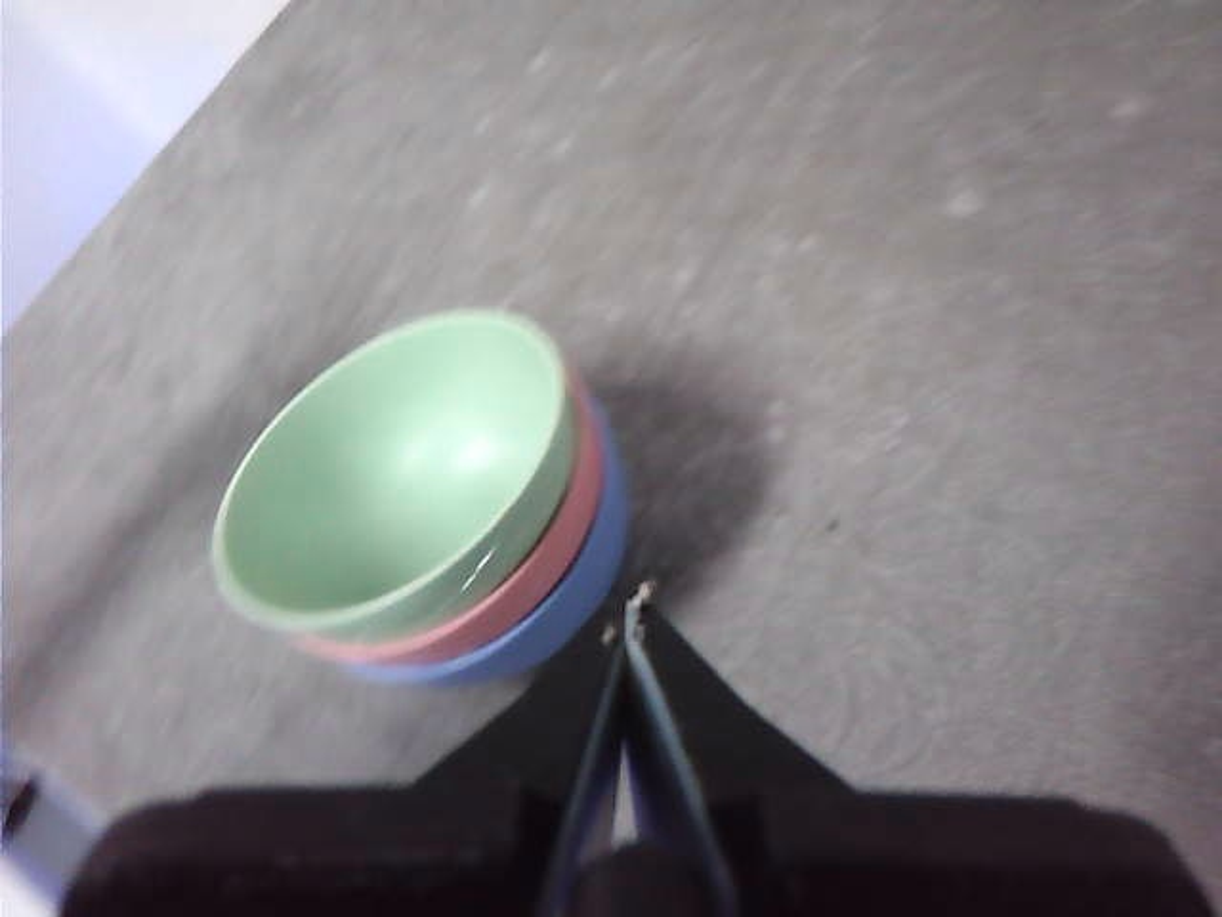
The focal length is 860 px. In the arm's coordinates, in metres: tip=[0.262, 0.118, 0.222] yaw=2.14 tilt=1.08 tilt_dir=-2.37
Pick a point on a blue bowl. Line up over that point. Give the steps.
Blue bowl: pixel (579, 593)
Where the gripper would land: (834, 903)
Offset right in the picture ≈ -0.071 m
Offset up in the picture ≈ 0.097 m
Picture right, in the arm's axes = (cos(yaw), sin(yaw)) = (cos(2.14), sin(2.14)) = (-0.539, 0.842)
Picture up, in the arm's axes = (-sin(yaw), cos(yaw)) = (-0.842, -0.539)
Move = offset right × picture right + offset up × picture up = -0.071 × (-0.539, 0.842) + 0.097 × (-0.842, -0.539) = (-0.043, -0.112) m
Target = tip + move = (0.262, 0.118) + (-0.043, -0.112) = (0.219, 0.006) m
Length of the move = √((-0.043)² + (-0.112)²) = 0.120 m
Lined up before the move (within 0.02 m)? 0.120 ≥ 0.02, so no
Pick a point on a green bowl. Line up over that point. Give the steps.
Green bowl: pixel (396, 491)
Where the gripper would land: (834, 903)
Offset right in the picture ≈ -0.171 m
Offset up in the picture ≈ 0.175 m
Picture right, in the arm's axes = (cos(yaw), sin(yaw)) = (cos(2.14), sin(2.14)) = (-0.539, 0.842)
Picture up, in the arm's axes = (-sin(yaw), cos(yaw)) = (-0.842, -0.539)
Move = offset right × picture right + offset up × picture up = -0.171 × (-0.539, 0.842) + 0.175 × (-0.842, -0.539) = (-0.055, -0.238) m
Target = tip + move = (0.262, 0.118) + (-0.055, -0.238) = (0.207, -0.120) m
Length of the move = √((-0.055)² + (-0.238)²) = 0.244 m
Lined up before the move (within 0.02 m)? 0.244 ≥ 0.02, so no
